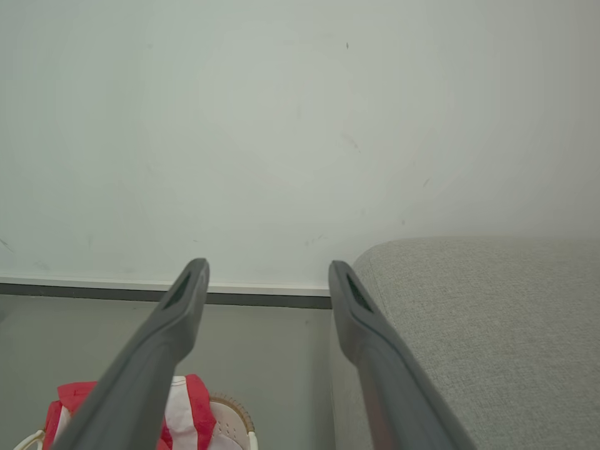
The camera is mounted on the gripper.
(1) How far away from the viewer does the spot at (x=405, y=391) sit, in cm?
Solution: I'd estimate 6.3 centimetres.
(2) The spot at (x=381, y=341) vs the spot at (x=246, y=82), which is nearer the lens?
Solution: The spot at (x=381, y=341), it seems.
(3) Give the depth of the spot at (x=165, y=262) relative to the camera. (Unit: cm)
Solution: Around 77.1 centimetres.
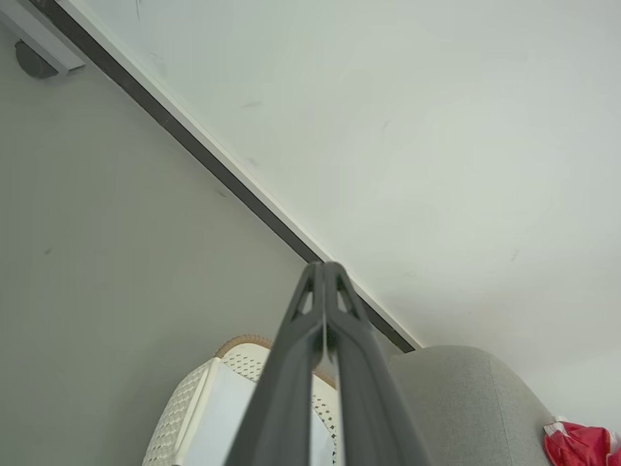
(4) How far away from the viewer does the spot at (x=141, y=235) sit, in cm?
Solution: I'd estimate 56.2 centimetres.
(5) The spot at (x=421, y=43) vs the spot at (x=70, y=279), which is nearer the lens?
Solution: The spot at (x=70, y=279), it seems.
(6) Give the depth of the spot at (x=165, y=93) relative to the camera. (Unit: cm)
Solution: Around 67.4 centimetres.
